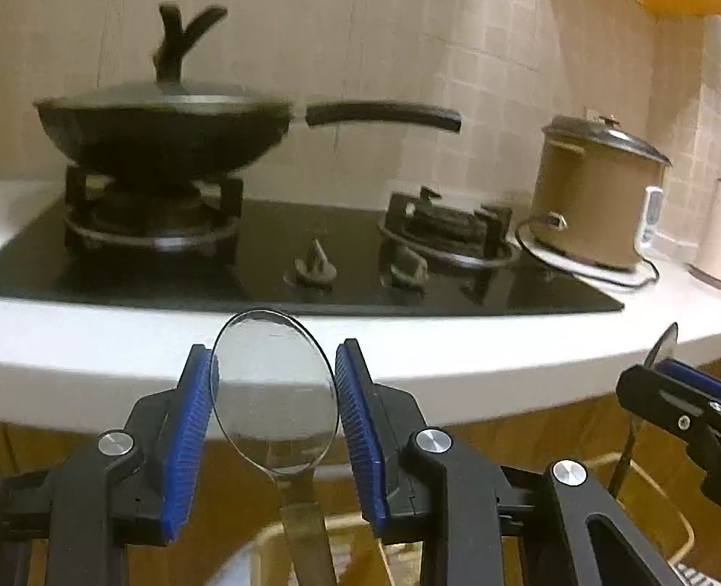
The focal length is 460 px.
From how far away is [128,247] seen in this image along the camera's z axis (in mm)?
416

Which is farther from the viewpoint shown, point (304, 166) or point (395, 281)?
point (304, 166)

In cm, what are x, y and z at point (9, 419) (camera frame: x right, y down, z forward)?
(-22.3, 9.2, 22.8)

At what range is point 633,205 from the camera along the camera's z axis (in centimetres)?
68.8

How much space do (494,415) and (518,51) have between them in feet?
2.79

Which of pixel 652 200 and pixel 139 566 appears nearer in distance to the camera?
pixel 139 566

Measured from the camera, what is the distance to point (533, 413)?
418 mm

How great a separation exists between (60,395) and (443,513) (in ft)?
0.84

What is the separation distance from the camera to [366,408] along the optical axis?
0.322 feet

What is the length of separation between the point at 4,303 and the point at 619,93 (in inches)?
53.70

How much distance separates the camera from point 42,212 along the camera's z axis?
0.46 metres

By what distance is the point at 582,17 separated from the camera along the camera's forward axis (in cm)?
90.7

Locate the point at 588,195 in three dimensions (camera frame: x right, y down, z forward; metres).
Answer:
(0.402, -0.154, 0.715)

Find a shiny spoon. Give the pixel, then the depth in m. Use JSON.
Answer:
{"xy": [273, 392], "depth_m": 0.120}

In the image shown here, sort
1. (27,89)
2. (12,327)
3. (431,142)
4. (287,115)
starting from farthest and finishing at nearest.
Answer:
1. (431,142)
2. (27,89)
3. (287,115)
4. (12,327)

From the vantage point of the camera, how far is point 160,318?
1.030 feet

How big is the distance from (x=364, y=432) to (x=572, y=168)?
2.541 ft

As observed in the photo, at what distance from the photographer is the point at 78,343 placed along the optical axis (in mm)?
257
